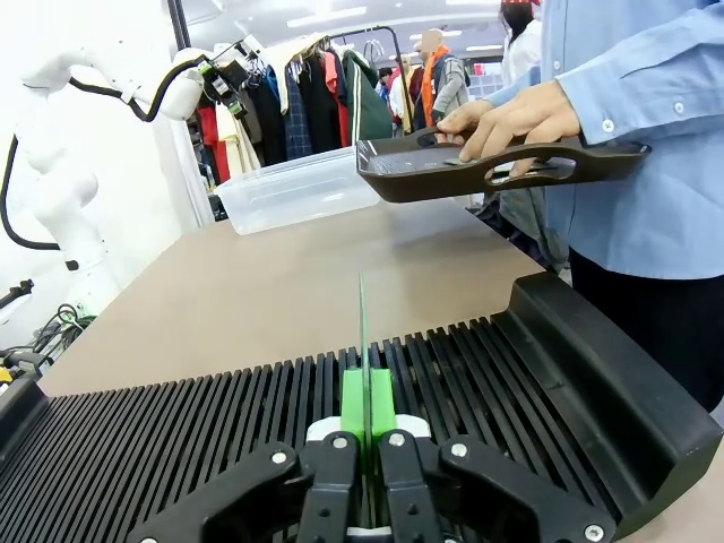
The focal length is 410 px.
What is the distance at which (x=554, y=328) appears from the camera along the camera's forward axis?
8.48 inches

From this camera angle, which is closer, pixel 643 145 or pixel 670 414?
pixel 670 414

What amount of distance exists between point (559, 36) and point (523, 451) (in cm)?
48.5

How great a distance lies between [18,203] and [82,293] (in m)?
1.482

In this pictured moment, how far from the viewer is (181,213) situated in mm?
1938

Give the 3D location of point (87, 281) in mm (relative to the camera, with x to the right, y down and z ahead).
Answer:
(-651, 3, 817)

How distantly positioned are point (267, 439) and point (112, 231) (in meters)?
2.053

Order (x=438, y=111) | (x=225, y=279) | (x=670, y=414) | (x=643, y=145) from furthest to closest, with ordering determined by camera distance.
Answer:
(x=438, y=111)
(x=225, y=279)
(x=643, y=145)
(x=670, y=414)

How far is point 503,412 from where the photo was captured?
0.201 meters

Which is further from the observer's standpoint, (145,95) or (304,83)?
(304,83)

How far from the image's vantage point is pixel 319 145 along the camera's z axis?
187.0 cm

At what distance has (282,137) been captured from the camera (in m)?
1.902

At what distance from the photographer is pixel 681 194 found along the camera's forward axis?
0.947 ft

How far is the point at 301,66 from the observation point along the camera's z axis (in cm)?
180.0

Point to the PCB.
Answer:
[364,328]

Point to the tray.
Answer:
(475, 163)

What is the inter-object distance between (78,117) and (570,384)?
7.454 ft

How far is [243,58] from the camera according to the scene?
734 mm

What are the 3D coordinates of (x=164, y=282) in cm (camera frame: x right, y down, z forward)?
(-32.1, 0.4, 61.2)
